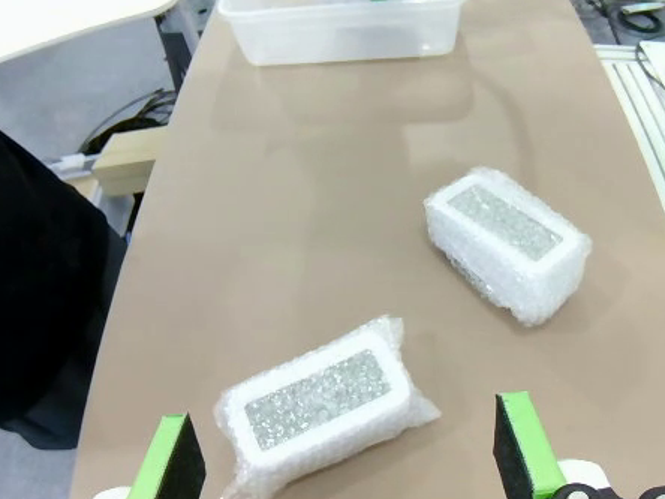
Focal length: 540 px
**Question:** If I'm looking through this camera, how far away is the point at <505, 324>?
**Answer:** 47.6 cm

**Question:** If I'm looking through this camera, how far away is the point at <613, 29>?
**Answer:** 212.7 cm

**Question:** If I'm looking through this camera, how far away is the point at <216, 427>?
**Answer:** 45.5 cm

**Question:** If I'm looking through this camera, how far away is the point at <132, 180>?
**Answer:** 169.8 cm

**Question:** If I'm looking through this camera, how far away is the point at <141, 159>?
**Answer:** 164.9 cm

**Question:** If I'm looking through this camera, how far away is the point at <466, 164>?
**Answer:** 59.0 cm

